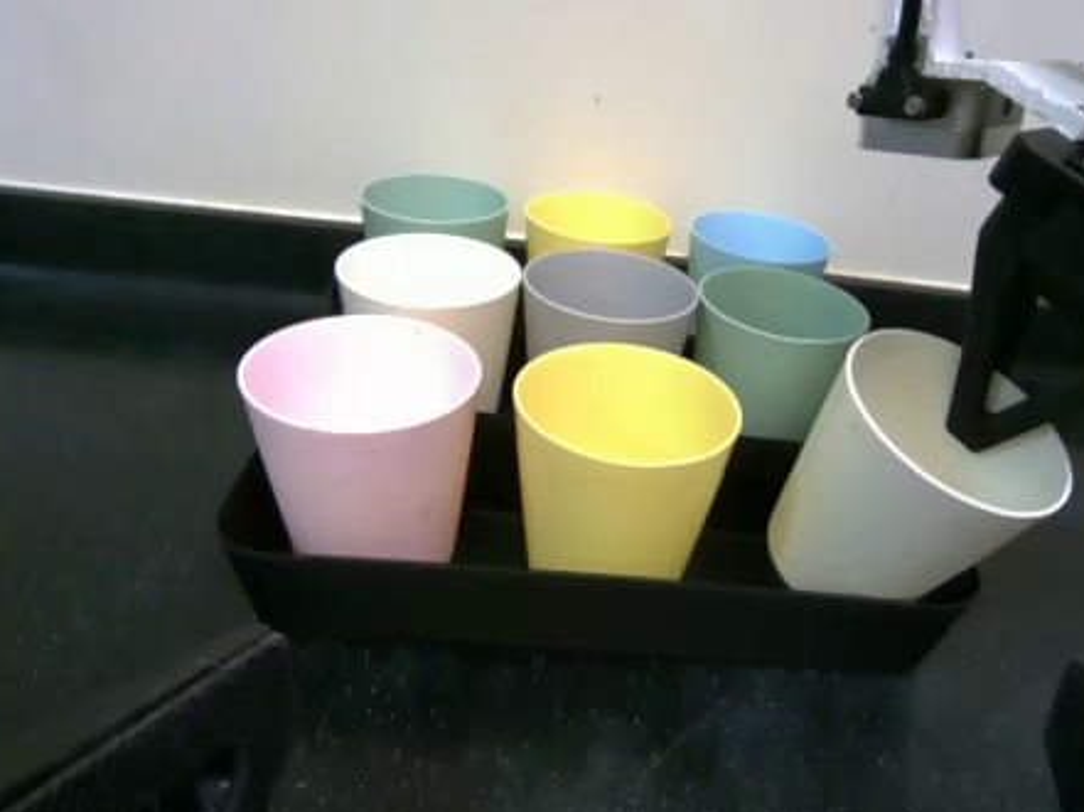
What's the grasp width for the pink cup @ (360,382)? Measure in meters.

0.067 m

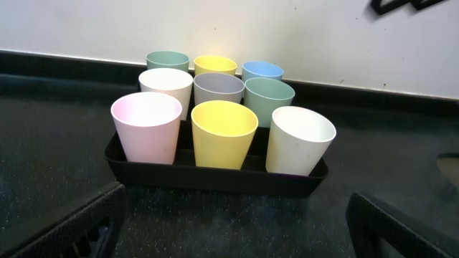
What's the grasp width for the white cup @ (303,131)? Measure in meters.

0.067 m

